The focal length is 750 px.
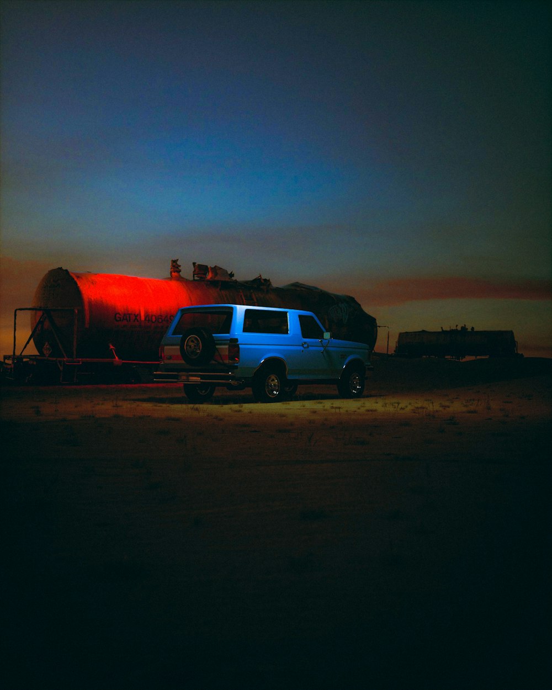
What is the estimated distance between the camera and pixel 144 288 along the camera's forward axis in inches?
934

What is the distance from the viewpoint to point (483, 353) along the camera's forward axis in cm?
5878

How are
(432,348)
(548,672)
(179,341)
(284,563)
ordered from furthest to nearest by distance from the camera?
(432,348), (179,341), (284,563), (548,672)

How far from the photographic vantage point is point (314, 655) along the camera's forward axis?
3.41m

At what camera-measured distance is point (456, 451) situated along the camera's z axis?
388 inches

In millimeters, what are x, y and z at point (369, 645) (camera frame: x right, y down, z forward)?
(440, 1420, 3525)

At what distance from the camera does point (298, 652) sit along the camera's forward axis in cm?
345

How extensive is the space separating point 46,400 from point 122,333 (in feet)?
16.3

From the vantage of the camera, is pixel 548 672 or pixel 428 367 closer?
pixel 548 672

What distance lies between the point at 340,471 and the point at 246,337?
9161mm

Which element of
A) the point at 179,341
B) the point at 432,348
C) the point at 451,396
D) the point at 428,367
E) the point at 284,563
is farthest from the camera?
the point at 432,348

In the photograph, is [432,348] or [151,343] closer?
[151,343]

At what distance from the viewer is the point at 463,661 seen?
3396 millimetres

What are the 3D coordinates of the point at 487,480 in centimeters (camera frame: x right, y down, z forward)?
(222, 142, 781)

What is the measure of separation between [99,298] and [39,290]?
92.1 inches

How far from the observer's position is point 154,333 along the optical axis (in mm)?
23609

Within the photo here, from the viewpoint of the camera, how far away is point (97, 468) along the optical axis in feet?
27.4

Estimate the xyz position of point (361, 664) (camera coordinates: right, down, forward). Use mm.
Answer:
(384, 1429, 3334)

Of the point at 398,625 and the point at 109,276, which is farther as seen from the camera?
the point at 109,276

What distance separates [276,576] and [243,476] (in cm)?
341

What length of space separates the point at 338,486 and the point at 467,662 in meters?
4.06

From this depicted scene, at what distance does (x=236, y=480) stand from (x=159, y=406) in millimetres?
9641

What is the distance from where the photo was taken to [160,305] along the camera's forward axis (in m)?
23.8
